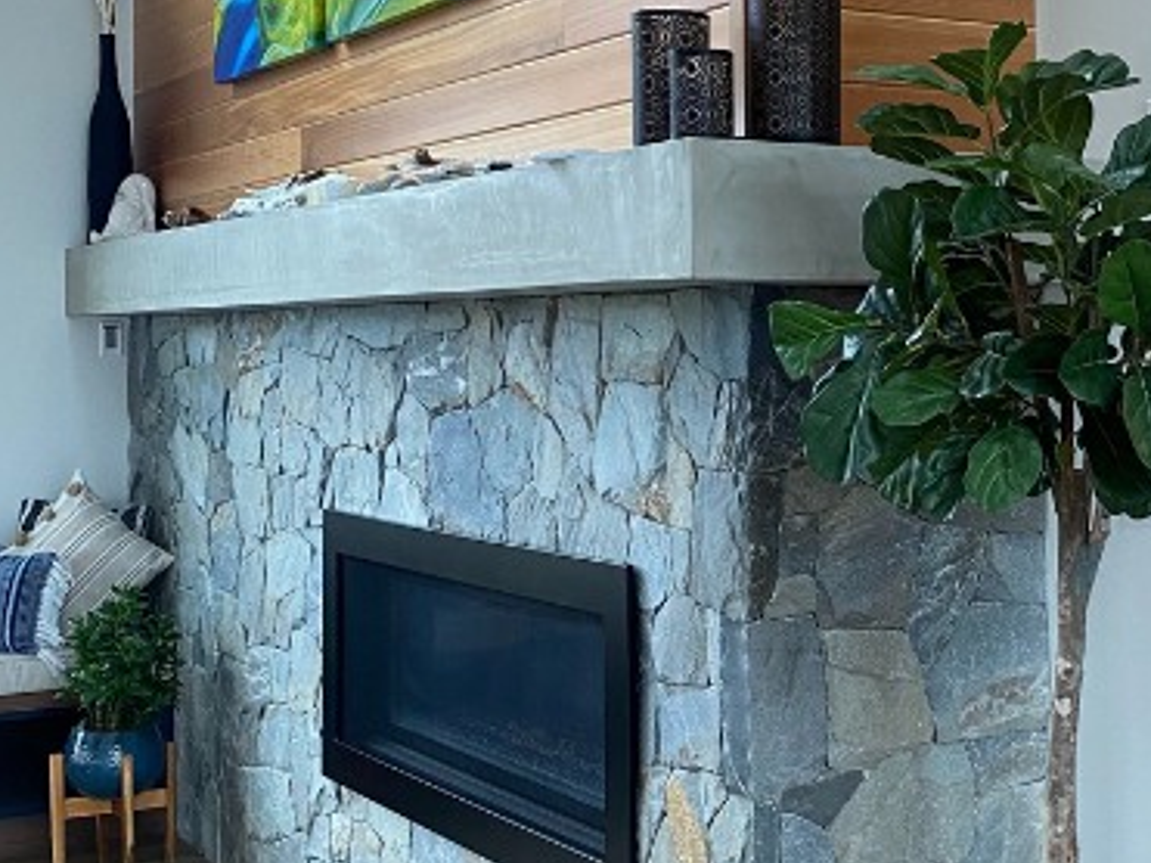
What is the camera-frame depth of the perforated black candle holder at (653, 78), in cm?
285.7
